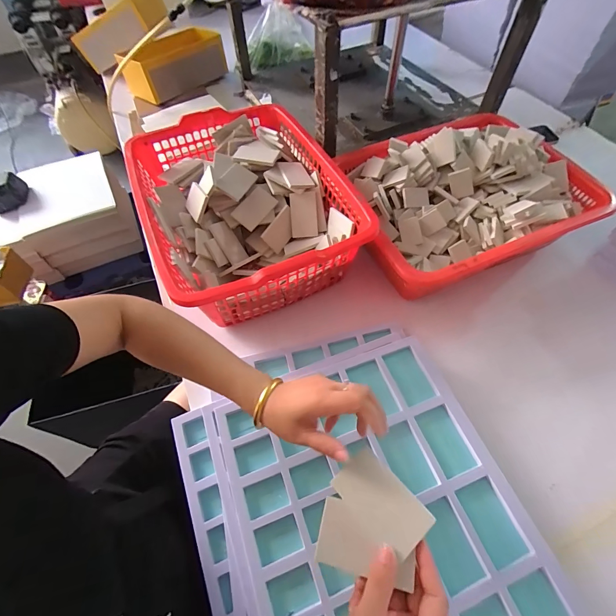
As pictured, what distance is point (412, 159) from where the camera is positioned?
25.53 inches

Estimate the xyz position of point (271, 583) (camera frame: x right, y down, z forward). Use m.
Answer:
(-0.044, 0.325, 0.382)

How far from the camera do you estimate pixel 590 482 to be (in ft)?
1.521

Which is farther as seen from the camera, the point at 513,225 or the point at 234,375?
the point at 513,225

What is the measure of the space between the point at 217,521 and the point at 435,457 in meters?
0.316

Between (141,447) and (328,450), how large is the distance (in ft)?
1.216

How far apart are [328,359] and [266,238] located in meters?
0.291

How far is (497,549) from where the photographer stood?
1.308 ft

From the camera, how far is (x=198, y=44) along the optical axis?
3.498 ft

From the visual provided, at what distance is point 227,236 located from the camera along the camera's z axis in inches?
25.58

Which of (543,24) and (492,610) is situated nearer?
(492,610)

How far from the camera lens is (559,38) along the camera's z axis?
944mm

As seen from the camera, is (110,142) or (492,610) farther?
(110,142)

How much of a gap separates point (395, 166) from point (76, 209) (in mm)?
1305

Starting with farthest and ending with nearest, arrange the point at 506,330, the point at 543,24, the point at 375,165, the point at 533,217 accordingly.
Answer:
1. the point at 543,24
2. the point at 375,165
3. the point at 506,330
4. the point at 533,217

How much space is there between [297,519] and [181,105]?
3.641 feet

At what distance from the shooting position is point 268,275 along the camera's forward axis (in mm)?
471

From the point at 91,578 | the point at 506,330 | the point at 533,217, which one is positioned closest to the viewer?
the point at 91,578

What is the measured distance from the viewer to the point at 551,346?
0.590m

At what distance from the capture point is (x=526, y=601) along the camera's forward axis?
0.369 metres

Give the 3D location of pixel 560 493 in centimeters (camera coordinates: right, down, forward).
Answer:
(36.4, 26.8, 46.7)

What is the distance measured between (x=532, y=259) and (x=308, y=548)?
0.669 metres

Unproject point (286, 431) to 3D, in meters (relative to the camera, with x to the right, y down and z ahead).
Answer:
(-0.022, 0.132, 0.343)
